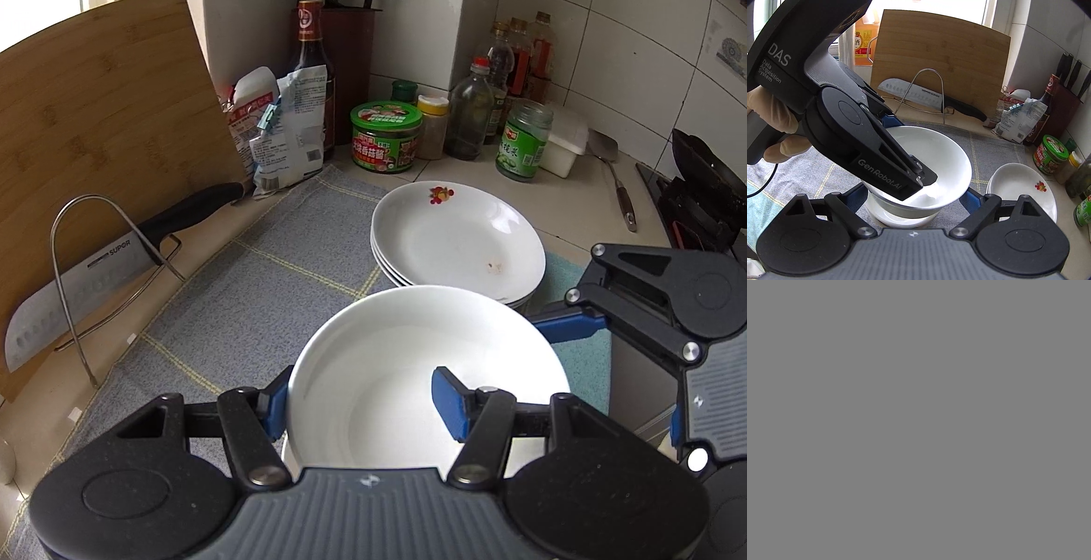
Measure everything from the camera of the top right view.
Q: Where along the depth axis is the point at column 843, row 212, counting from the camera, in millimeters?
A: 71 millimeters
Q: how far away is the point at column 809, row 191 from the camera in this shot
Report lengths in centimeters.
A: 25 centimeters
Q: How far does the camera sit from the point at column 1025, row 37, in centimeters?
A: 30 centimeters
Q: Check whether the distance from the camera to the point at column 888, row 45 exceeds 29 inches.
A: no
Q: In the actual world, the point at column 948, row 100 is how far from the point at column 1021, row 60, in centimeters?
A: 29 centimeters
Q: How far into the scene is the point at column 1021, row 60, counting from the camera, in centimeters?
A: 35 centimeters
